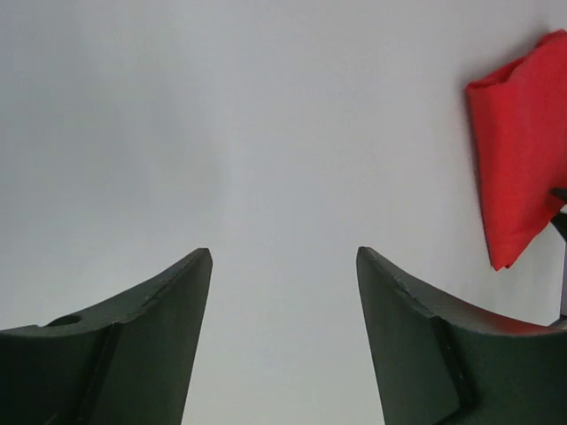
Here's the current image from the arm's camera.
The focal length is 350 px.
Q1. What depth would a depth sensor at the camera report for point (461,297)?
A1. Somewhere near 465 mm.

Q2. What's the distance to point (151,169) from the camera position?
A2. I'd estimate 237 mm.

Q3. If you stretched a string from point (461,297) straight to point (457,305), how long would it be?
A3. That's roughly 435 mm.

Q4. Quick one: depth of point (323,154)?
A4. That's 311 mm.

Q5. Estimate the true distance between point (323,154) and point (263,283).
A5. approx 126 mm

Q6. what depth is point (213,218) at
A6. It's 265 mm away.

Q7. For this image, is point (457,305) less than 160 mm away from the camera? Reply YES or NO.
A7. YES

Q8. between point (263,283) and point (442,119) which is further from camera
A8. Point (442,119), it's more distant.

